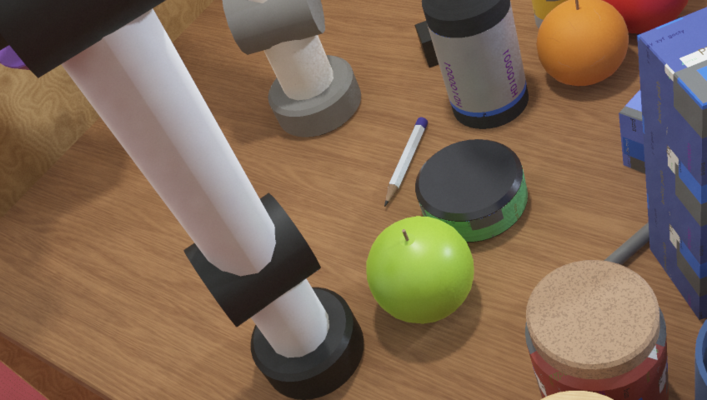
Query: Give the depth of the spot at pixel x=376, y=309 relative to the camera. Tell me briefly.
Result: Roughly 23.7 inches from the viewpoint.
Query: Which one is more distant from the lens: the spot at pixel x=526, y=365 or the spot at pixel x=685, y=87? Tell me briefly.
Result: The spot at pixel x=526, y=365 is the farther one.
Query: Between the jar at x=597, y=332 and the pencil at x=406, y=158, how much farther out is the latter? Tell me briefly.
Result: 10.2 inches more distance.
